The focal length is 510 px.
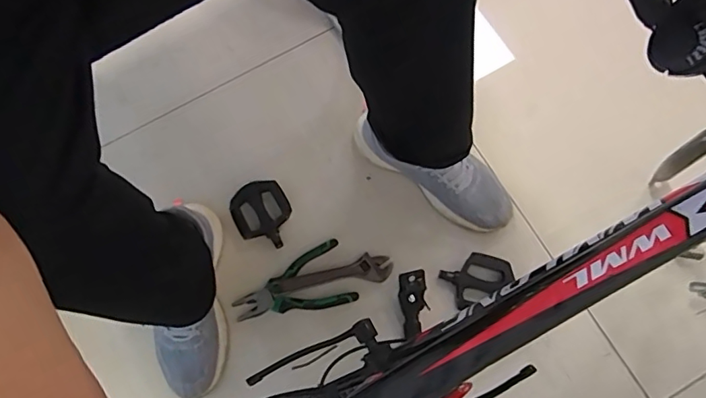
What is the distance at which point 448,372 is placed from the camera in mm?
409

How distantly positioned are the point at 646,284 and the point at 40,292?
827mm

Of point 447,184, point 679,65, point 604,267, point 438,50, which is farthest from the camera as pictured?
point 447,184

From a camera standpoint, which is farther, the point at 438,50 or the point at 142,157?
the point at 142,157

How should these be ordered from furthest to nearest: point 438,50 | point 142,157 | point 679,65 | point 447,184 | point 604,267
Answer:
point 142,157
point 447,184
point 438,50
point 604,267
point 679,65

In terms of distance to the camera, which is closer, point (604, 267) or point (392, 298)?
point (604, 267)

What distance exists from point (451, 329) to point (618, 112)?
415 millimetres

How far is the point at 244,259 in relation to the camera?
0.82 meters

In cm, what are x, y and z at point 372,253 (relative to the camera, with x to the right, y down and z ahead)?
(3.0, 8.7, 81.3)

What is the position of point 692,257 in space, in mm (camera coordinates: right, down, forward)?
(521, 89, 787)

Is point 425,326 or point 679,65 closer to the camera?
point 679,65

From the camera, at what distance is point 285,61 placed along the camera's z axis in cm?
90.6

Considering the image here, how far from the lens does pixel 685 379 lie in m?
0.74

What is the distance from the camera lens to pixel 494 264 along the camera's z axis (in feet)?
2.61

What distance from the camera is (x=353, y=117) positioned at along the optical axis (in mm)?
874

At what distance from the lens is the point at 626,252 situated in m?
0.40

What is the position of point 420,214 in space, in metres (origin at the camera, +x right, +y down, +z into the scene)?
(0.110, 0.025, 0.839)

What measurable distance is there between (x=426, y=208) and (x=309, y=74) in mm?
310

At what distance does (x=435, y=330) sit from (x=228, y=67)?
622 millimetres

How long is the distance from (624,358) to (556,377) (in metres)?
0.11

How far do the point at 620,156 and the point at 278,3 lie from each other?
2.104 ft

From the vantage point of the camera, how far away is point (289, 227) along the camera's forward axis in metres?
0.83

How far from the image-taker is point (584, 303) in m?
0.40
